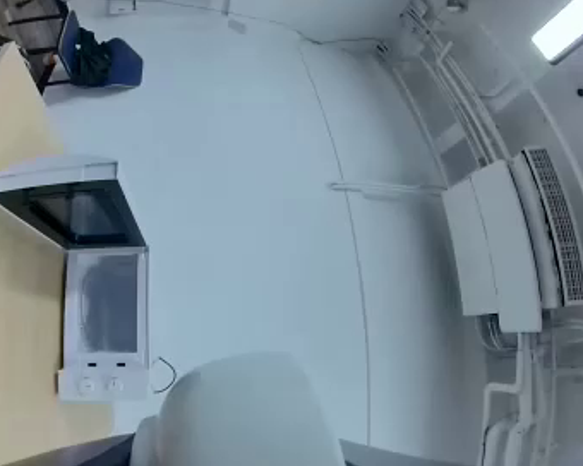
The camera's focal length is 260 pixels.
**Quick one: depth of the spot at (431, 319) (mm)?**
Somewhere near 1664 millimetres.

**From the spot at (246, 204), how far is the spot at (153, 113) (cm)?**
Straight line: 79.8 centimetres.

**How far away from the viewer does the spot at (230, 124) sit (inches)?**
Its depth is about 61.5 inches.

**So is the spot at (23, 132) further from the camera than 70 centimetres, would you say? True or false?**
false

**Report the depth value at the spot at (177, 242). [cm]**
Maybe 114.9 centimetres.

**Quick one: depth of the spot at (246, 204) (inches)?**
54.2 inches, roughly.

